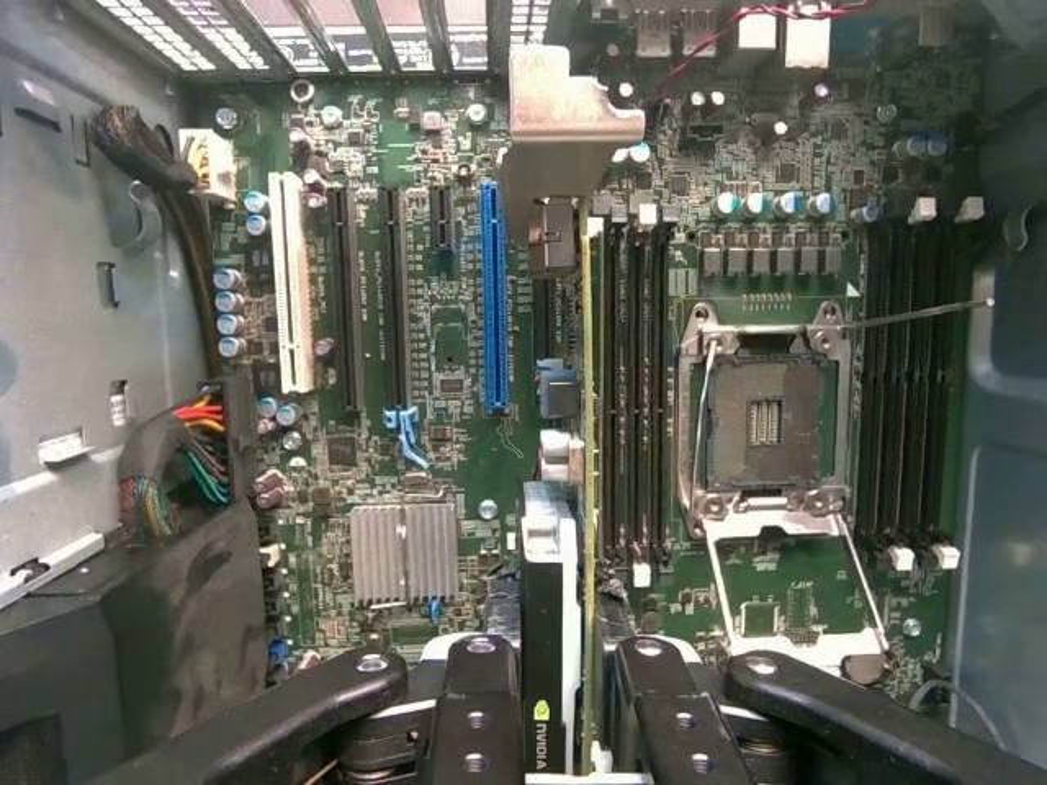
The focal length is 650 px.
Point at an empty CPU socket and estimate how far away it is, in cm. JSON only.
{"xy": [768, 411], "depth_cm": 28.0}
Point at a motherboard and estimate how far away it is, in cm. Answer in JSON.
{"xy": [427, 411], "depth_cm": 27.5}
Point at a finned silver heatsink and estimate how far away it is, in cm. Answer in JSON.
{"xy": [404, 555], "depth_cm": 27.9}
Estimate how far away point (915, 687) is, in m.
0.301
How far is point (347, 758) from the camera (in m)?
0.090
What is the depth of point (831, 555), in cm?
29.1
